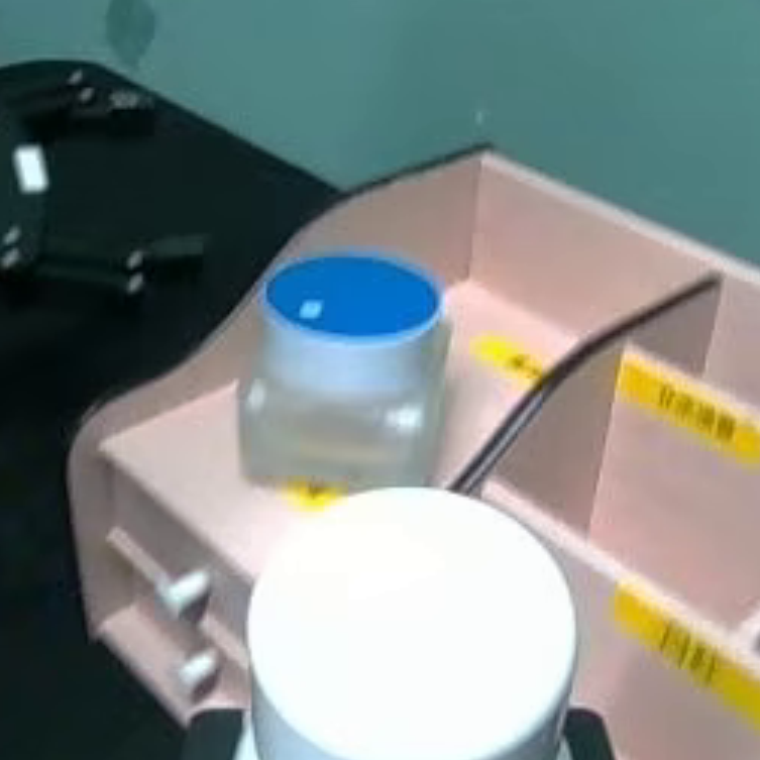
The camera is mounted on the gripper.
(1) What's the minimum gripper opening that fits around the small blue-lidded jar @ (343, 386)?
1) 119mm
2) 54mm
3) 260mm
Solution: 2) 54mm
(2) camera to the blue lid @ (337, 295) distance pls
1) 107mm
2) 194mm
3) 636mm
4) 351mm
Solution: 4) 351mm
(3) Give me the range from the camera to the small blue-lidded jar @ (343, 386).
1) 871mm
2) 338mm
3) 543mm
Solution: 2) 338mm
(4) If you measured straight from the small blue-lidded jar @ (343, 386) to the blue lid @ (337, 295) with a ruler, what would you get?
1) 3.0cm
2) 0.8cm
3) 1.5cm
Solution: 1) 3.0cm
